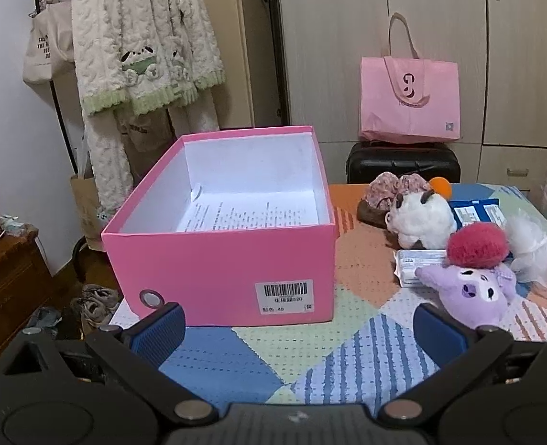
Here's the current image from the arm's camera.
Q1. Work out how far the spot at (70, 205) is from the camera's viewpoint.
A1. around 142.7 centimeters

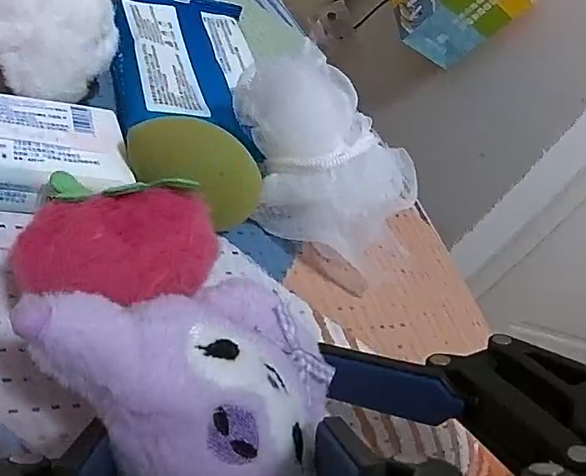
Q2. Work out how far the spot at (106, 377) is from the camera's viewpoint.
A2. around 12.9 centimeters

